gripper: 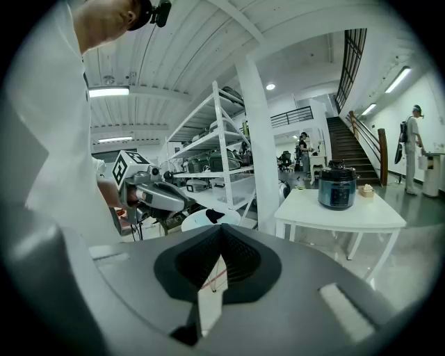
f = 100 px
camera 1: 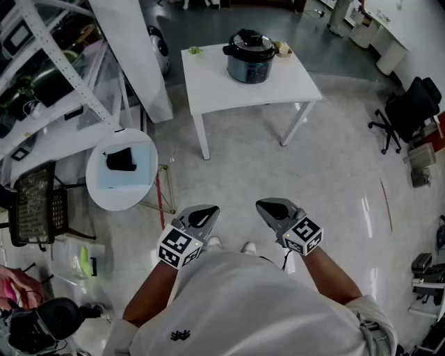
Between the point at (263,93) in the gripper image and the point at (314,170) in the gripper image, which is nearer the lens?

the point at (263,93) in the gripper image

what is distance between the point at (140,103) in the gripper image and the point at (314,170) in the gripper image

4.85m

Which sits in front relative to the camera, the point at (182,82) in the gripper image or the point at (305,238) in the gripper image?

the point at (305,238) in the gripper image

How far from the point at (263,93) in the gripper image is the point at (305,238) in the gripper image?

2.01m

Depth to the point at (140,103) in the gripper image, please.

1.93m

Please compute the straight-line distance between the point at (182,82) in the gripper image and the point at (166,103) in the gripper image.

0.92m

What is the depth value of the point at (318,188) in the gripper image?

2.04m

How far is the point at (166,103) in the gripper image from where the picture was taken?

2.29m

